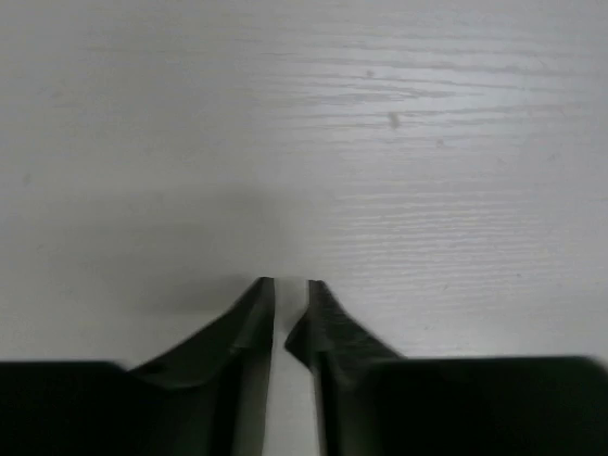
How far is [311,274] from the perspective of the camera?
174mm

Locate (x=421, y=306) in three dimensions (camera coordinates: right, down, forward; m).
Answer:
(0.049, 0.033, 0.176)

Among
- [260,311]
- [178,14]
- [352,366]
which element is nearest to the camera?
[352,366]

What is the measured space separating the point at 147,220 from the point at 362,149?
90 millimetres

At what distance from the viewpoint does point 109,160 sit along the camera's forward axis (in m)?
0.166

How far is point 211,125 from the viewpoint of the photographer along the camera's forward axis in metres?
0.165

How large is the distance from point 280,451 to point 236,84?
0.511 feet

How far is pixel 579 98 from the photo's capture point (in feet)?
0.542

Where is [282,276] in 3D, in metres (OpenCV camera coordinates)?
(-0.009, 0.020, 0.174)

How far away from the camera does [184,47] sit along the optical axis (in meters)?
0.161

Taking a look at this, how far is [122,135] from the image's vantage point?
0.165m

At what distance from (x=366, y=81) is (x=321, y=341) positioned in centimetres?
11.1

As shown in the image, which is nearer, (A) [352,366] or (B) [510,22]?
(A) [352,366]

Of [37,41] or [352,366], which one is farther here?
[37,41]

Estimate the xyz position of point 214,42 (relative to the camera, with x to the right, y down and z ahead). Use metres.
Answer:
(-0.034, -0.069, 0.161)

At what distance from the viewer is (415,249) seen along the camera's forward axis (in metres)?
0.173

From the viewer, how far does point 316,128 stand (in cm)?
16.6

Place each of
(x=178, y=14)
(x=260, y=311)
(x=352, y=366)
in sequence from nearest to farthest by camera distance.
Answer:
(x=352, y=366) < (x=260, y=311) < (x=178, y=14)

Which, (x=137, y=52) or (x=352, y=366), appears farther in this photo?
(x=137, y=52)

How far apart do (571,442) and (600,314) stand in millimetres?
184

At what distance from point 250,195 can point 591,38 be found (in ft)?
0.473

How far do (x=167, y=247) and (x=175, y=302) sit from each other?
23 millimetres

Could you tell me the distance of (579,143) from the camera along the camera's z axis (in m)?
0.168
